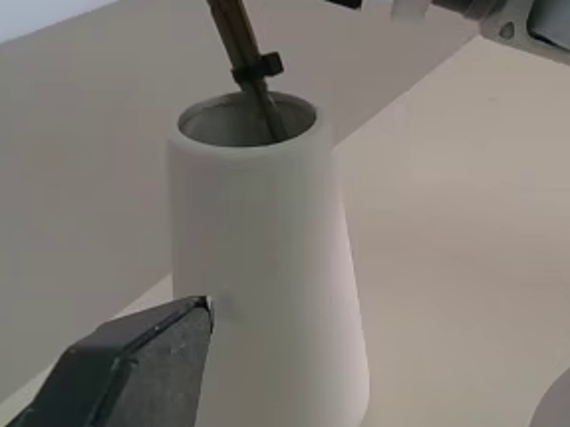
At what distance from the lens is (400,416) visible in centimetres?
32.7

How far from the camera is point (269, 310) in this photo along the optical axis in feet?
0.901

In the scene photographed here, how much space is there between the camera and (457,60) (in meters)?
0.687

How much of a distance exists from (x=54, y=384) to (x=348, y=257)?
227 mm

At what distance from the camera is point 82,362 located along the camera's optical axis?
7.8 cm

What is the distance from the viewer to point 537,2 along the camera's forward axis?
24.9cm

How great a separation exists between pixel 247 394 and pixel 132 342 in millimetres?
215

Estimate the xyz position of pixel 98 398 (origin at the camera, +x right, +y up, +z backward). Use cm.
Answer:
(-1.6, -1.7, -7.1)

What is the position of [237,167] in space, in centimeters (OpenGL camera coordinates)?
(-1.4, 1.4, -24.9)

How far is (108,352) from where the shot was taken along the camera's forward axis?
0.078 metres

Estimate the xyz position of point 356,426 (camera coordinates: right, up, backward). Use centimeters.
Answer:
(3.0, -8.8, -31.7)

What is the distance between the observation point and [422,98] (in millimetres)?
626

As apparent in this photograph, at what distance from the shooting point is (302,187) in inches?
10.18

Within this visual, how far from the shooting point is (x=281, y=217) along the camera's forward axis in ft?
0.852
